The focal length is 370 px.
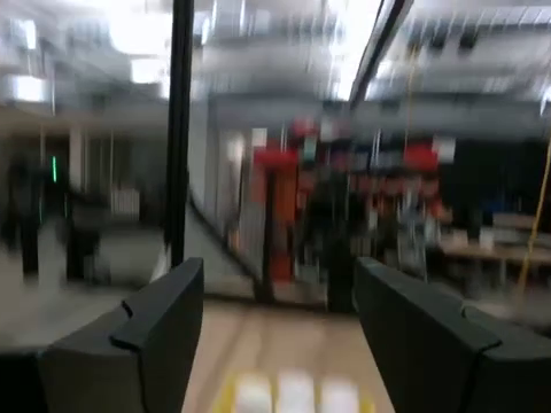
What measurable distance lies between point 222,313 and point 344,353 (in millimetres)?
262

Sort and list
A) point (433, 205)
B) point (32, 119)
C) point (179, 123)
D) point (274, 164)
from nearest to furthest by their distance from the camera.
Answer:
1. point (179, 123)
2. point (433, 205)
3. point (274, 164)
4. point (32, 119)

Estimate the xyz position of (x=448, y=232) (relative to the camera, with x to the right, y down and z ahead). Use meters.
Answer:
(1.107, 0.167, 2.508)

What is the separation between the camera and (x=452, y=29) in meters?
3.299

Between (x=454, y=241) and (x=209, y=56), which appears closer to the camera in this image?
(x=454, y=241)

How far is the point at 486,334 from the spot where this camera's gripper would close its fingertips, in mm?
57

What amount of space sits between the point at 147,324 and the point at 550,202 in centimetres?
385.4

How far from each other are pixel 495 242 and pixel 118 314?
2.545 meters

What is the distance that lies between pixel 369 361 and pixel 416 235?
1784 mm

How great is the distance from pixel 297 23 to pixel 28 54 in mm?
2560

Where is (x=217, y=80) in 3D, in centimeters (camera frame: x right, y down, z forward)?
(-57.7, -123.6, 362.8)

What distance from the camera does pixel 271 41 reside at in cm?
344.3

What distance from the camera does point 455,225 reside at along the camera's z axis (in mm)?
2626

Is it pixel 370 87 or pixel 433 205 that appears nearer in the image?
pixel 433 205

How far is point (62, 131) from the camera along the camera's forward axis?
370.2 cm

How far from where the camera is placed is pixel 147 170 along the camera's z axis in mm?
3791

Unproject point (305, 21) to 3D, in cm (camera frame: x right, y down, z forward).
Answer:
(25.9, -162.8, 330.2)

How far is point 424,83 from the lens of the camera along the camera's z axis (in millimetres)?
3500

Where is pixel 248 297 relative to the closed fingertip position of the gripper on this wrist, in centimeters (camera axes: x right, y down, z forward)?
(-6.0, 17.5, 68.2)

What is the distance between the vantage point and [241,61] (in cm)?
354.7

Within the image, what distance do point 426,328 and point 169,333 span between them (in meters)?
0.049

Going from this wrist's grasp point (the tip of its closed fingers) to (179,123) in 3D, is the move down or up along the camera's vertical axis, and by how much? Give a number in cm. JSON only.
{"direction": "up", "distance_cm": 18.3}

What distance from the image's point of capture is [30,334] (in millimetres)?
2205

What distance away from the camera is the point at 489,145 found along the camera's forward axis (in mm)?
3486

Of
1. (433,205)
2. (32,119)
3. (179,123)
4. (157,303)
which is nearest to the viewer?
(157,303)

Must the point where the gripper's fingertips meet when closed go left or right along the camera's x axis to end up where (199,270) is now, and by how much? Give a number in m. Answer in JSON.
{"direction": "left", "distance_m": 0.020}

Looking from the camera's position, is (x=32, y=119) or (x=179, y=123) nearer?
(x=179, y=123)
